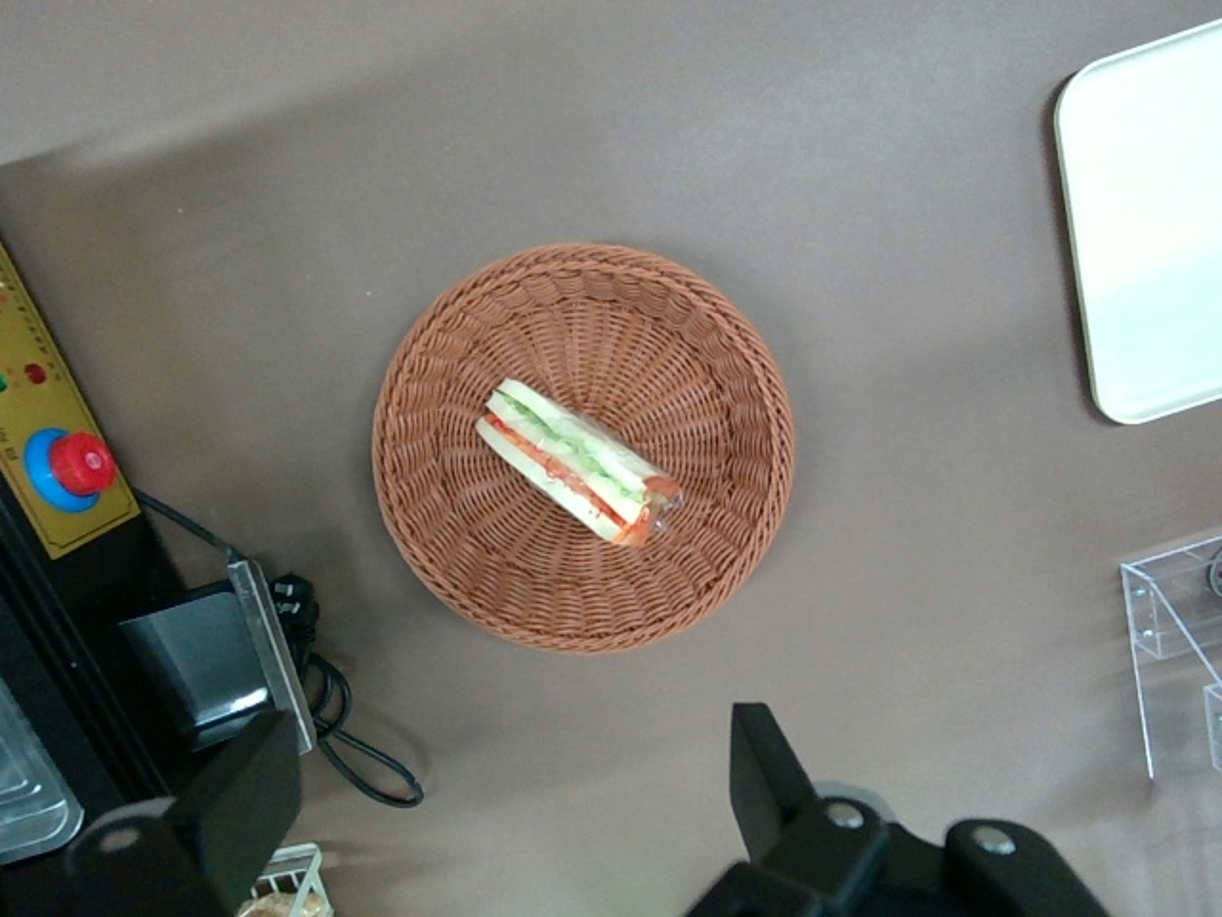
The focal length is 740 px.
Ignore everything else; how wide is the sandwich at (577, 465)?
About 0.055m.
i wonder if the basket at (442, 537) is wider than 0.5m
No.
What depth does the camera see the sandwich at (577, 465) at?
About 0.472m.
